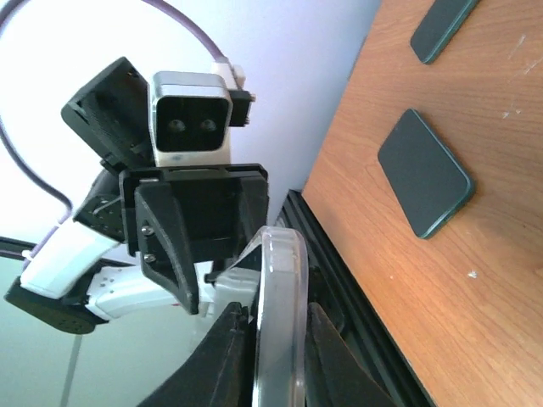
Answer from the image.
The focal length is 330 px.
Please report the distance between the lens and pixel (86,338). (in mm) No need to be exact. Reply in plain English.

Its depth is about 941 mm.

Pixel (166,34) — depth (mm)? No need to be exact. Reply in plain English.

Maybe 591 mm.

what depth is pixel (179,47) at
(in mm) No need to be exact. Reply in plain English.

601 mm or so.

Compute the depth of pixel (416,148) in camera coordinates. (in mm) No need to be exact. Reply in plain English.

Around 338 mm.

Need to know the nearer one: pixel (215,348) or pixel (354,172). Reply in plain English.

Looks like pixel (215,348).

Pixel (58,292) is how far from the camera (mm)? No need to be exact. Reply in plain English.

Looks like 429 mm.

Please give distance of pixel (166,34) from pixel (416,148). (in mm) No need to be exact. Reply in plain English.

It's about 488 mm.

